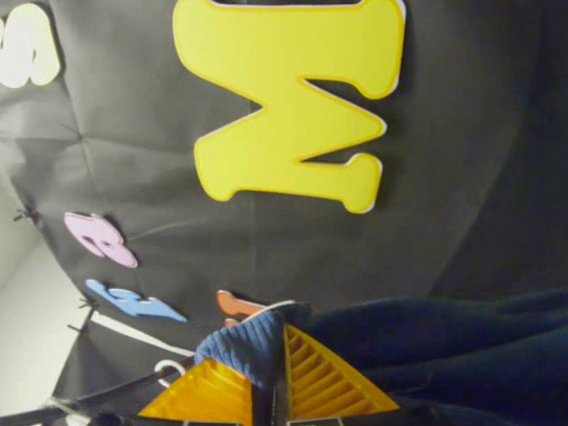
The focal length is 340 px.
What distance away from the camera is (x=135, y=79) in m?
0.448

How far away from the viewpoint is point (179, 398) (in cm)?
8.8

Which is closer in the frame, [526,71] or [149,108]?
[526,71]

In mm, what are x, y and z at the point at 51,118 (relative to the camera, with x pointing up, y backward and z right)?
(214, -549, -479)

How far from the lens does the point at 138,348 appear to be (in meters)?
1.090

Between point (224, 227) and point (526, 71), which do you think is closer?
point (526, 71)

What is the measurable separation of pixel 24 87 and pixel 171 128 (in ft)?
1.308

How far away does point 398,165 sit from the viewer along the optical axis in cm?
45.0

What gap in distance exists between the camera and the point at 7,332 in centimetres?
146.5

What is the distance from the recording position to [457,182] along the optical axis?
1.451ft

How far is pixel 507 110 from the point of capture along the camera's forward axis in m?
0.350

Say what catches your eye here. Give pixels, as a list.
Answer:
- thin black rail (10,420)
- blue garment (534,340)

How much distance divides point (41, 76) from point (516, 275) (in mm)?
1028

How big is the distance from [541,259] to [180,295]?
83.0 cm

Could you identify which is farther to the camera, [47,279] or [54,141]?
[47,279]

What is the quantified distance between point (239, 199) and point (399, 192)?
0.256 metres

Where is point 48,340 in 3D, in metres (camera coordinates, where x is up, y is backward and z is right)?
(-0.895, -1.500, -1.367)

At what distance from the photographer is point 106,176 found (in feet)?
1.997
